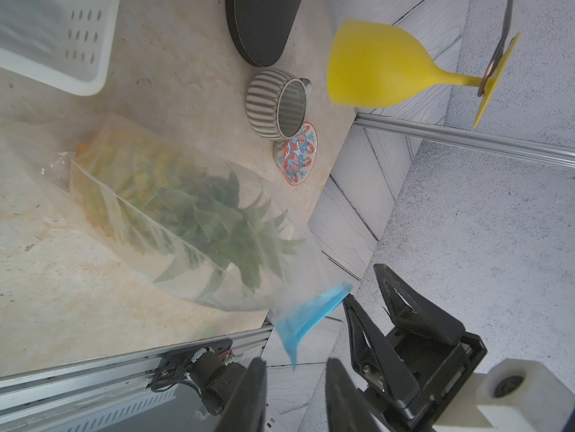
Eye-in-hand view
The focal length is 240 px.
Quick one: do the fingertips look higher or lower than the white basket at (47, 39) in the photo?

lower

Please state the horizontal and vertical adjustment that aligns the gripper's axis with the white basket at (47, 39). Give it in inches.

left 8.3 / up 5.1

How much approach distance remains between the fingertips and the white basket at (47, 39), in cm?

19.5

